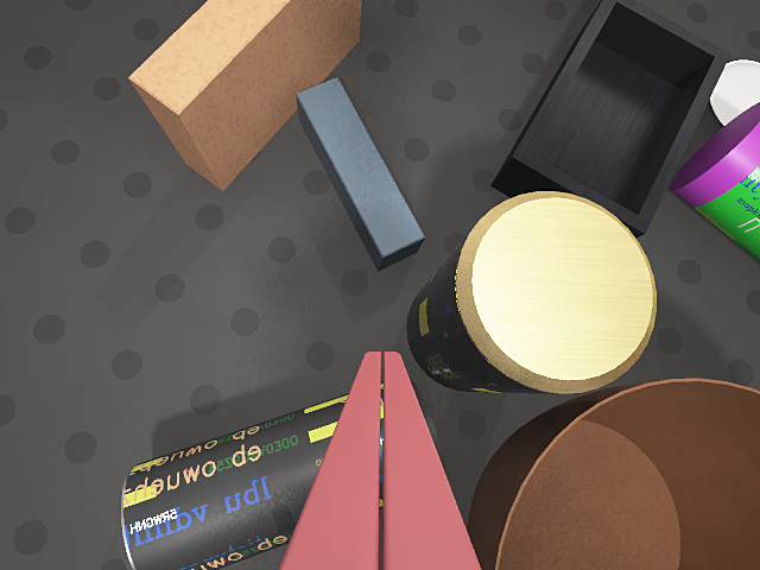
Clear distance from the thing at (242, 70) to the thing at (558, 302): 12 cm
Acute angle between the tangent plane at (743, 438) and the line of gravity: 9°
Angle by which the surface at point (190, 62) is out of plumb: 90°
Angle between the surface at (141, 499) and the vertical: 60°
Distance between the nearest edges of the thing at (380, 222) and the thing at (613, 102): 6 cm
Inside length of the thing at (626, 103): 11 cm
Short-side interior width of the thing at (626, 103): 6 cm
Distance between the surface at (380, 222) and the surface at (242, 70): 9 cm
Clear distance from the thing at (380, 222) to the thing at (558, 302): 2 cm
